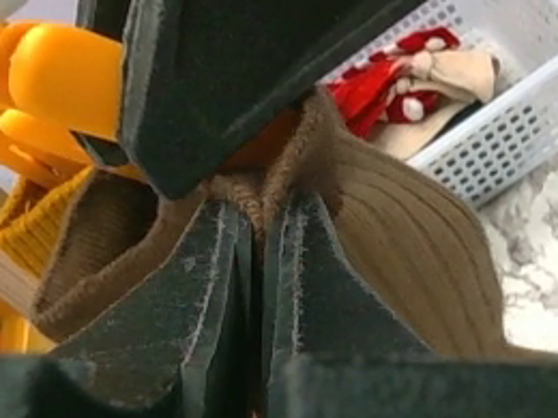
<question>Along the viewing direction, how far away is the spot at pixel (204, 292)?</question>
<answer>about 3.8 inches</answer>
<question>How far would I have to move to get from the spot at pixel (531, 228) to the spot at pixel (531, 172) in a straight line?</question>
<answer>about 2.0 inches</answer>
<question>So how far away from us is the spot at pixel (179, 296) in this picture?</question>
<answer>about 3.8 inches</answer>
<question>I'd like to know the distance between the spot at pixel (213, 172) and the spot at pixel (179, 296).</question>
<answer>about 1.9 inches</answer>
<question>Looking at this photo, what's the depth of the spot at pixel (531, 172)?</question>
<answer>about 24.9 inches</answer>
